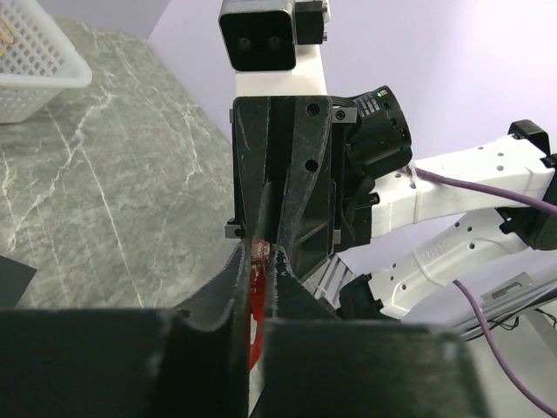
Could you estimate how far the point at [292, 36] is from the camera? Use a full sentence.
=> The image puts the point at [292, 36] at a depth of 193 mm.
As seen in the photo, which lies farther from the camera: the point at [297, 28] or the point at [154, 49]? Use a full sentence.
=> Given the point at [297, 28] and the point at [154, 49], the farther one from the lens is the point at [154, 49].
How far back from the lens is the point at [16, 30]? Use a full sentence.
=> The point at [16, 30] sits 406 mm from the camera.
